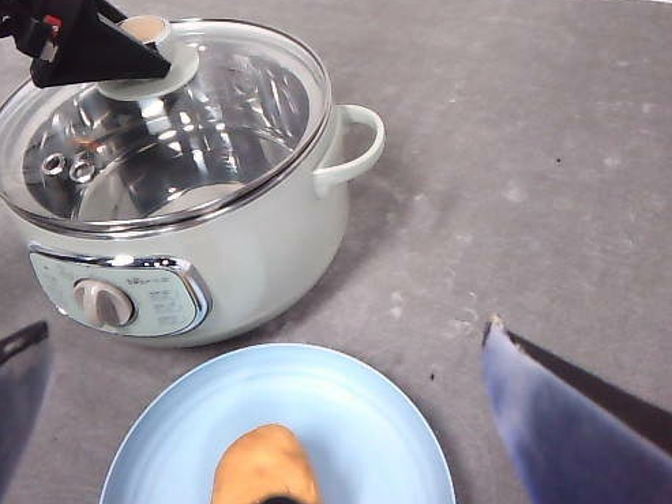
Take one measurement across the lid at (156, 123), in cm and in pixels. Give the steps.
True size ≈ 23.0 cm
Edges: (8, 203), (303, 46)
Apparent size = √((303 − 8)² + (203 − 46)²) = 334 px
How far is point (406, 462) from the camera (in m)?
0.363
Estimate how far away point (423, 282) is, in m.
0.459
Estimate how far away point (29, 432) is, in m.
0.119
